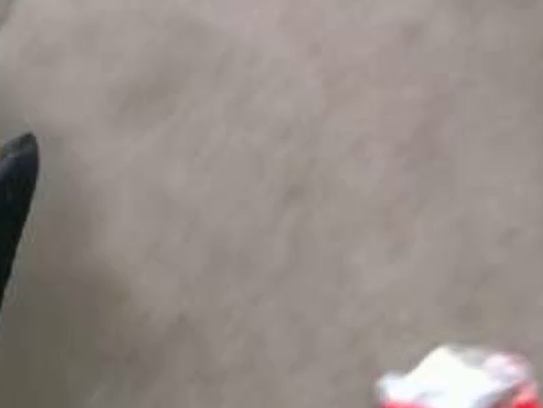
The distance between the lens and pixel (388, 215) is 57 cm.
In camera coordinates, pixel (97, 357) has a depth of 43 cm.
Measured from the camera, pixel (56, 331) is 43 cm away.
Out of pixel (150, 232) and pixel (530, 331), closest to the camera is pixel (150, 232).
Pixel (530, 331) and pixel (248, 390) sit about 26 cm from each other.
